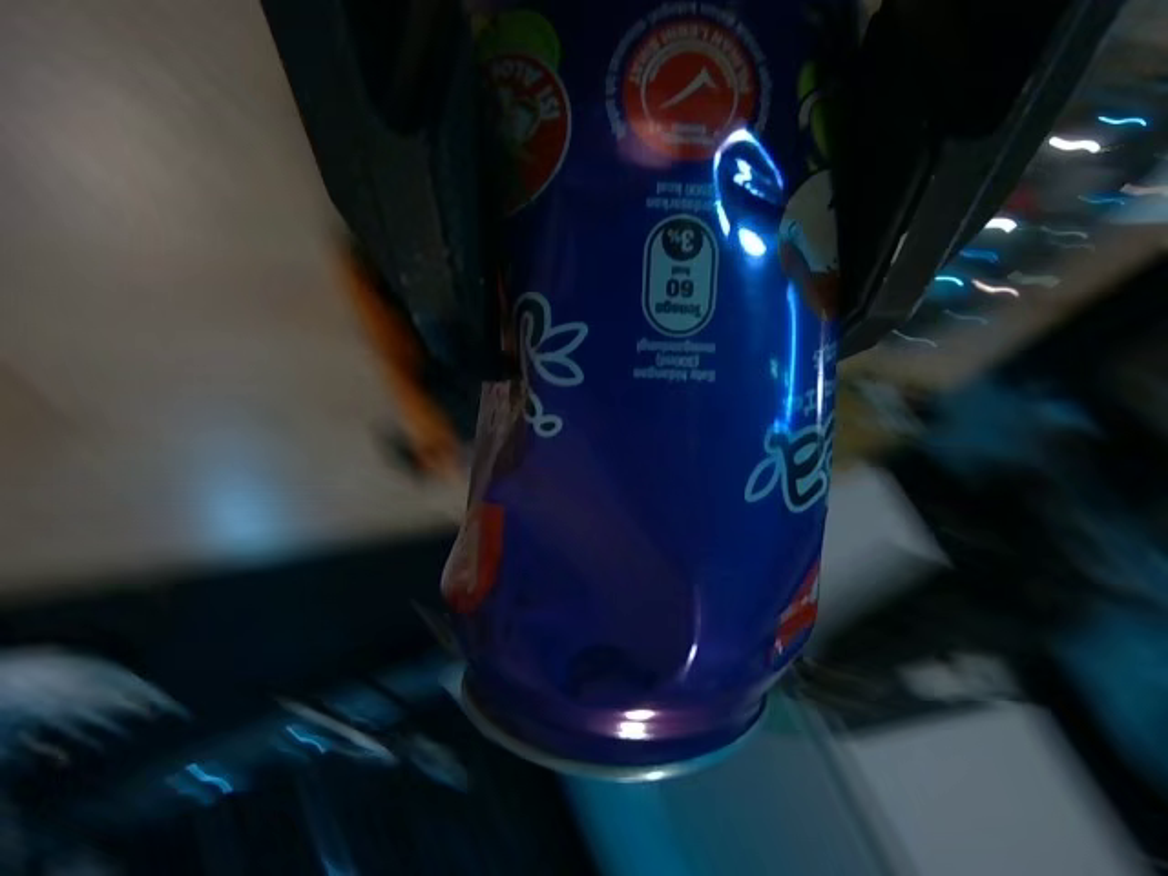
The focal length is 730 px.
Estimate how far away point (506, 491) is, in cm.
8.5
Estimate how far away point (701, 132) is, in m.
0.072
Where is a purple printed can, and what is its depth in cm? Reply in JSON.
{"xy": [630, 583], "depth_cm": 7.9}
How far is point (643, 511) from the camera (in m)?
0.077
